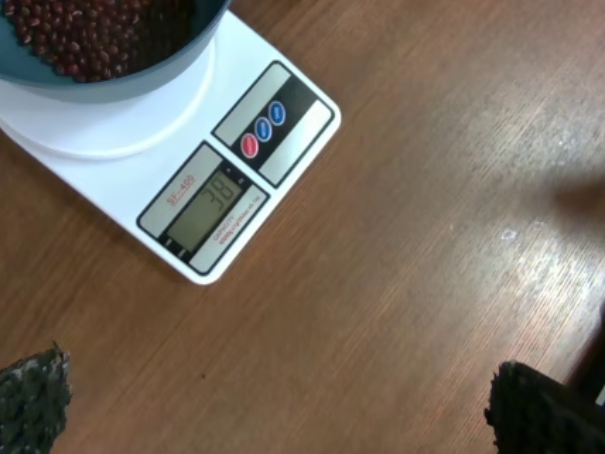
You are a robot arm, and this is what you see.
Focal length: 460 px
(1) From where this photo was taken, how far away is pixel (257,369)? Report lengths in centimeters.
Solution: 30.4 cm
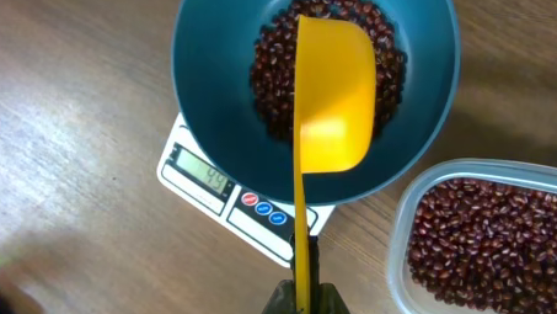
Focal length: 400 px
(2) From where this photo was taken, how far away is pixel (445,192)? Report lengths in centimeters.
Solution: 26.1 cm
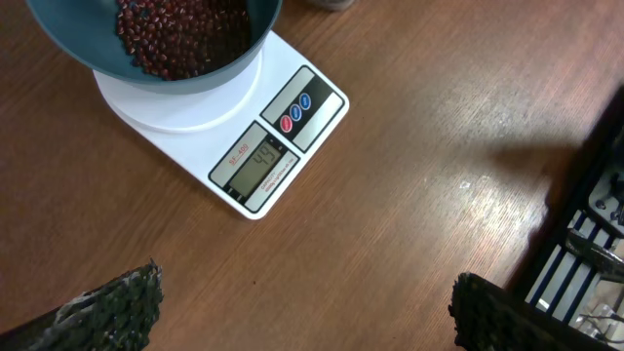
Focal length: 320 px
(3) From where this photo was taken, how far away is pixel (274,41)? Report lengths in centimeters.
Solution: 30.2 cm
